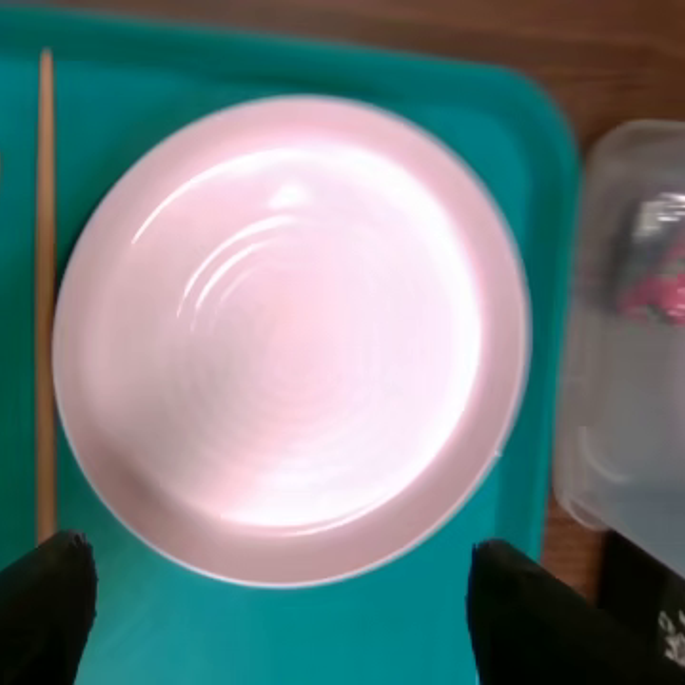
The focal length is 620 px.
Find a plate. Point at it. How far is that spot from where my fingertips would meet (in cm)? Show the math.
Where the fingertips would meet: pixel (277, 563), depth ≈ 9.5 cm
Plate: pixel (292, 343), depth ≈ 25.1 cm
Ahead = object depth - fingertip depth = 25.1 - 9.5 = 15.6 cm
Right of the fingertips ≈ 0.4 cm
Down from the fingertips ≈ -3.4 cm
Total distance = √(ahead² + right² + down²) = √(15.6² + 0.4² + (-3.4)²) = 16.0 cm
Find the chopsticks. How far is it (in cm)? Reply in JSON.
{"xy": [44, 286], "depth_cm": 22.7}
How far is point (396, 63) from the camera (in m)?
0.24
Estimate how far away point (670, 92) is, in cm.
28.1
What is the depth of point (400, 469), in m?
0.27
